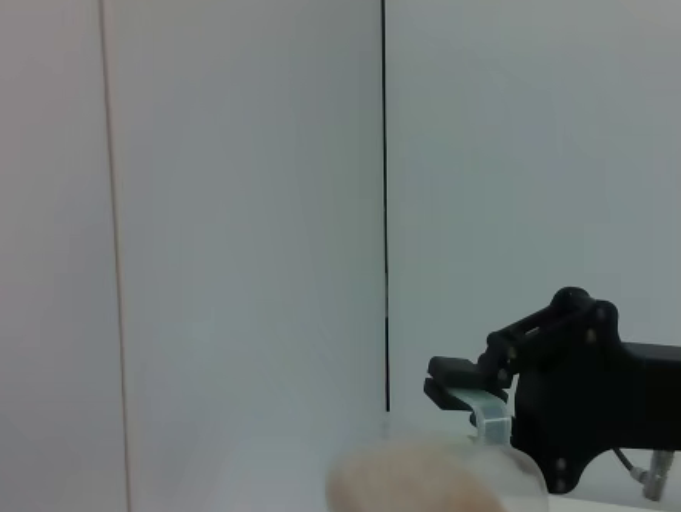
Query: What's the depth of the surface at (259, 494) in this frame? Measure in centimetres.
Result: ~72.3 cm.
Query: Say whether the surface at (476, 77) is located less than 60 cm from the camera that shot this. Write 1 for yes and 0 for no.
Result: 0
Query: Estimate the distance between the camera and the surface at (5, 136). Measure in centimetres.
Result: ~48.0 cm.
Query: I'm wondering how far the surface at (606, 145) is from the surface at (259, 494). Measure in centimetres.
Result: ~41.4 cm.
